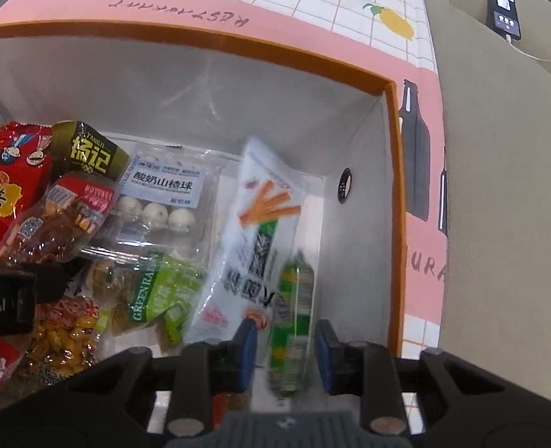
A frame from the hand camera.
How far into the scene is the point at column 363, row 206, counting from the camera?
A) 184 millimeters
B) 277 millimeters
A) 184 millimeters
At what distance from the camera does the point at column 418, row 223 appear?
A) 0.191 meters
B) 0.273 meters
B) 0.273 meters
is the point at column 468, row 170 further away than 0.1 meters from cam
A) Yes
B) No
A) Yes
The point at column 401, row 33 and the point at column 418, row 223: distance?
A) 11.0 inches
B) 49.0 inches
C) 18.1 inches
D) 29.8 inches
A) 11.0 inches
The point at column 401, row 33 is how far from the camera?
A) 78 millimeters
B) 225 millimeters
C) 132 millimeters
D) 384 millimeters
D) 384 millimeters
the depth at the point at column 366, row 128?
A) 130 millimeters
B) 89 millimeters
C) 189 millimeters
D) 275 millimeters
C) 189 millimeters
